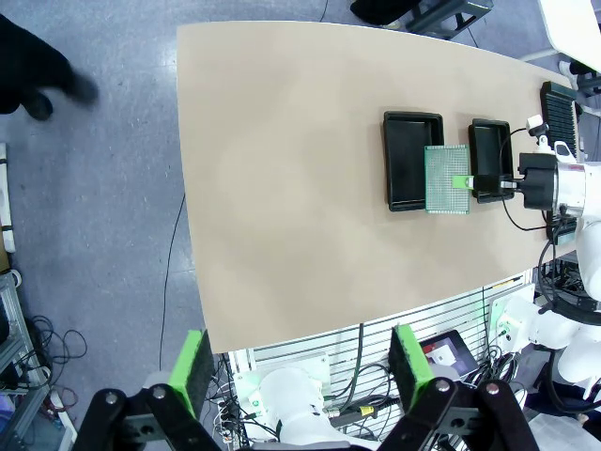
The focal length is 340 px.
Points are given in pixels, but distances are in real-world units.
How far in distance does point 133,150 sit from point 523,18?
2.801 m

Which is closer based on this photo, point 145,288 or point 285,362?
point 285,362

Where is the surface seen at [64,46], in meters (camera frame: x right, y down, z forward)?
(-1.054, -0.820, 1.084)

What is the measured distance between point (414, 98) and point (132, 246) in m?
1.231

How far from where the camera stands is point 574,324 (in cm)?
73.5

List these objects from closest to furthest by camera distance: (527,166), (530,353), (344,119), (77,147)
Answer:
(527,166), (344,119), (77,147), (530,353)

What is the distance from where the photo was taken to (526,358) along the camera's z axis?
222.7 centimetres

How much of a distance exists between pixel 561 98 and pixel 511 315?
71.3cm

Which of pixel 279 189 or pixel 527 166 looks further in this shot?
pixel 279 189

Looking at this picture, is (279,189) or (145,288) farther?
(145,288)

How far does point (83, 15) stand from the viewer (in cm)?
108.1

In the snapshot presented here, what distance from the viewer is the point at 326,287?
63.2cm

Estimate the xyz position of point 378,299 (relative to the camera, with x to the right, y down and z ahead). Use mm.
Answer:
(160, 141, 672)

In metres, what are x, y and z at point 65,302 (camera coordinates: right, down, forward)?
(-1.078, 0.329, 1.266)

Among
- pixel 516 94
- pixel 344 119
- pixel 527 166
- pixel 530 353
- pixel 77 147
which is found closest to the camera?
pixel 527 166

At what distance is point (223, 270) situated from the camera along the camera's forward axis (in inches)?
22.43

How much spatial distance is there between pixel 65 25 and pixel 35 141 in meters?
0.552

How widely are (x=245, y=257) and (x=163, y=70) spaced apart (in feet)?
3.628

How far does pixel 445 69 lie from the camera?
64.6cm

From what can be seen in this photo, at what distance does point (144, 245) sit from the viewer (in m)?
1.347

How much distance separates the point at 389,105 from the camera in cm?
61.7

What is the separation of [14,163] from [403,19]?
205.7cm

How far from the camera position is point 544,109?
0.753 m
